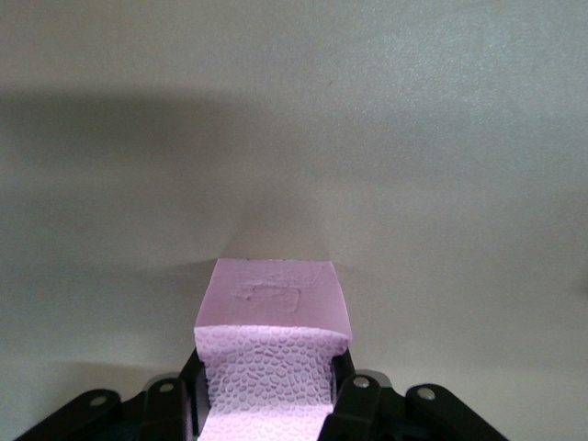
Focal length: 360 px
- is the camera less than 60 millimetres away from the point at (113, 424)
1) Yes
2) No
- 2
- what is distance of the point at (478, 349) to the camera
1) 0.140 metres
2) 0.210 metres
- 2
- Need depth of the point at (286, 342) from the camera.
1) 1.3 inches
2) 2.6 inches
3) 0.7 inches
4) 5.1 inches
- 4
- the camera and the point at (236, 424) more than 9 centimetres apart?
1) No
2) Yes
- 2
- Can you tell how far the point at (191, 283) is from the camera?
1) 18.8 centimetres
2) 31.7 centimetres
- 1
